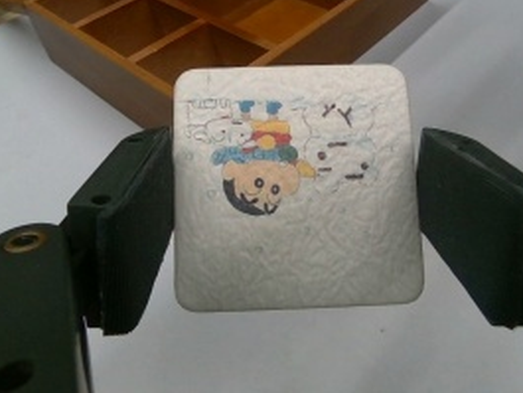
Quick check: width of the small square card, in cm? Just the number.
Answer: 5.2
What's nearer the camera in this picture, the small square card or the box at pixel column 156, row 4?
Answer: small square card
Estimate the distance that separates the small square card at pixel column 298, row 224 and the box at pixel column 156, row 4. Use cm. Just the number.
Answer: 25.6
